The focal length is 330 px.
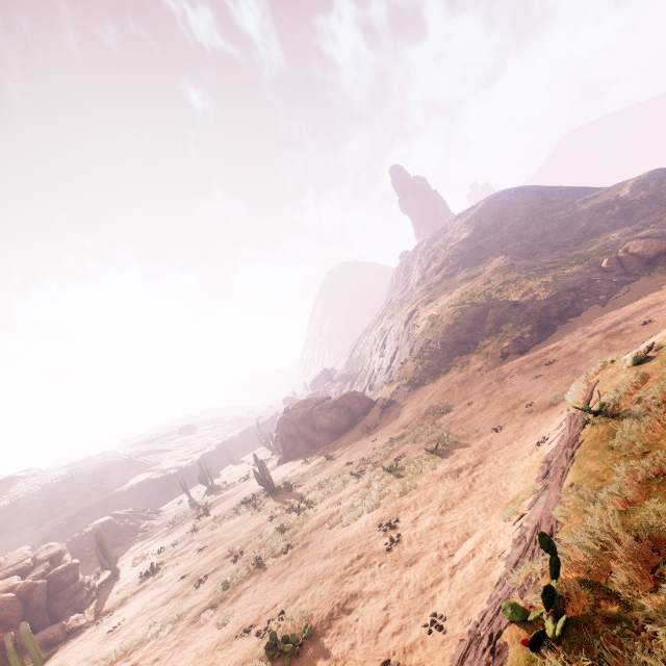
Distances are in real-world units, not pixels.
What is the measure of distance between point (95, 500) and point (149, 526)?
32809mm

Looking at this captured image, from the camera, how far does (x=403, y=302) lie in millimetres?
68062

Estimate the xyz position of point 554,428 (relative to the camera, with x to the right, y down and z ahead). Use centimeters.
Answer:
(727, 313, 1095)

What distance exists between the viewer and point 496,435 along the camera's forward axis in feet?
45.0

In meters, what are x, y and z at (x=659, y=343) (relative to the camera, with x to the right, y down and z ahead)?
(6.88, 0.23, 7.03)

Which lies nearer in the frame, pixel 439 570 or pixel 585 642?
pixel 585 642

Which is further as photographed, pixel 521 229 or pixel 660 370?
pixel 521 229

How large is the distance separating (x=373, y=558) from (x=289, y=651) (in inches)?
125

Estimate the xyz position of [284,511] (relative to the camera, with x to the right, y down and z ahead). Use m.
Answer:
(-2.65, 9.78, 18.25)

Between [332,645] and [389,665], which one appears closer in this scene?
[389,665]

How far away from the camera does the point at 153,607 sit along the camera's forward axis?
14.5m

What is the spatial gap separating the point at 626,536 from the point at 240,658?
9.90m

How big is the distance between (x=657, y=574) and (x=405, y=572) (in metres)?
7.13

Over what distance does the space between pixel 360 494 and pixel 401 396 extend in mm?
15270

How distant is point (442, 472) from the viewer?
42.3 ft

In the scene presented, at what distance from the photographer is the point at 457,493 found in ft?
35.7

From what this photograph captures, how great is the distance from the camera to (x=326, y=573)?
1025cm

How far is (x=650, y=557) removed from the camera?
2.70 m

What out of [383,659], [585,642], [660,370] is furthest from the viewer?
[383,659]

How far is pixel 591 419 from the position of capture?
588 centimetres

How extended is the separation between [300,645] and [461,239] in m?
66.2

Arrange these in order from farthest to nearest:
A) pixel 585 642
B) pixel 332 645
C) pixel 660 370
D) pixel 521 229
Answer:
pixel 521 229, pixel 332 645, pixel 660 370, pixel 585 642

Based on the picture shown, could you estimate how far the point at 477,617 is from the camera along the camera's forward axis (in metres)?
5.71
